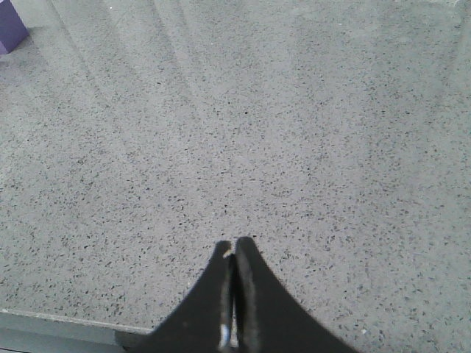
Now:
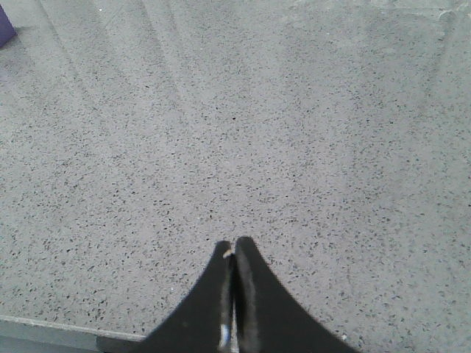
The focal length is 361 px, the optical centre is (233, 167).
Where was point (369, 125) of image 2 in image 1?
[385, 116]
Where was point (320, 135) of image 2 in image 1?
[334, 128]
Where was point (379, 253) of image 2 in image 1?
[398, 246]
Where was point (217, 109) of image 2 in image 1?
[229, 103]
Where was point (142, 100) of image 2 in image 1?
[154, 96]
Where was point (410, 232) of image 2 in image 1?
[429, 224]
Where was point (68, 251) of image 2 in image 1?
[85, 247]
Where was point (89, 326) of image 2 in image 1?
[108, 321]
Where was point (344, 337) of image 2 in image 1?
[363, 332]
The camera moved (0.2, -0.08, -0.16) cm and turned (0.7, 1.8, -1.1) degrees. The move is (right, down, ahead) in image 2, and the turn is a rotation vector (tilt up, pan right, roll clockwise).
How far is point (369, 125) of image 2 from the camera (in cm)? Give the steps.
Match in image 1: (385, 116)
Lens distortion: small
With the camera's turn undone = (385, 116) rotated by (-0.7, -1.8, 1.1) degrees = (372, 124)
Shift in x = 372 - 369 = 3 px, too small to triangulate
Depth: about 33.9 cm
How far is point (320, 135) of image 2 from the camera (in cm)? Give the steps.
Match in image 1: (334, 128)
Lens distortion: small
With the camera's turn undone = (334, 128) rotated by (-0.7, -1.8, 1.1) degrees = (322, 135)
Shift in x = 322 - 320 = 2 px, too small to triangulate
Depth: about 33.8 cm
